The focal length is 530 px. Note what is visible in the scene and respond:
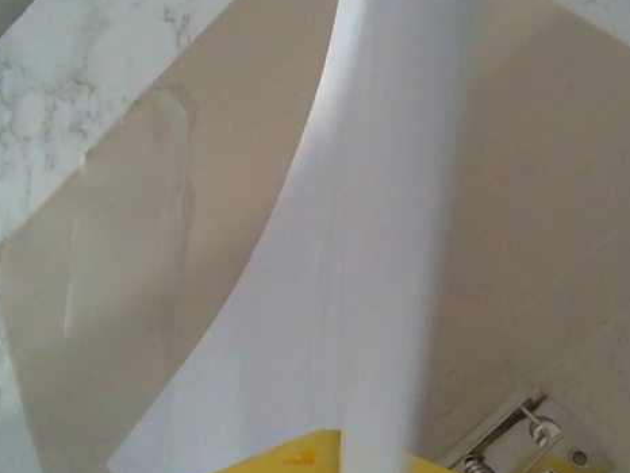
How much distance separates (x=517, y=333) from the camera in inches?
6.82

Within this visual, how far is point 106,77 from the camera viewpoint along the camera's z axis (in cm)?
34.4

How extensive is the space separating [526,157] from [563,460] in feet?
0.340

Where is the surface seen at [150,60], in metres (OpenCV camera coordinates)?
(-0.098, -0.106, 0.327)

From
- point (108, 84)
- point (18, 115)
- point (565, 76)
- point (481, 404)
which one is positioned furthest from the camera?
point (18, 115)

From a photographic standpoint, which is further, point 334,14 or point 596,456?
point 334,14

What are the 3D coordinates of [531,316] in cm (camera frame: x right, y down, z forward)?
(7.2, 2.7, 17.3)

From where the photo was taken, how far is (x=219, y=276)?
244 millimetres

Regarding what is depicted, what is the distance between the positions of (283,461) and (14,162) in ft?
1.168

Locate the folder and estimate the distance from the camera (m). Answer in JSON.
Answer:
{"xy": [579, 197], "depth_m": 0.178}

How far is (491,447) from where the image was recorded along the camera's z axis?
0.165m

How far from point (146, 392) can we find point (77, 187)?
0.141m

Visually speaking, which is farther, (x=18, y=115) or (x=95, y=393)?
(x=18, y=115)

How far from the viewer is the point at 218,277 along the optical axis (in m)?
0.244

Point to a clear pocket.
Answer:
(127, 237)

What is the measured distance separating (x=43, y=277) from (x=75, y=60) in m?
0.156

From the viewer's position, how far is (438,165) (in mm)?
201

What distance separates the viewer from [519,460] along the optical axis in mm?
159

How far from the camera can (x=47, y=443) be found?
10.31 inches
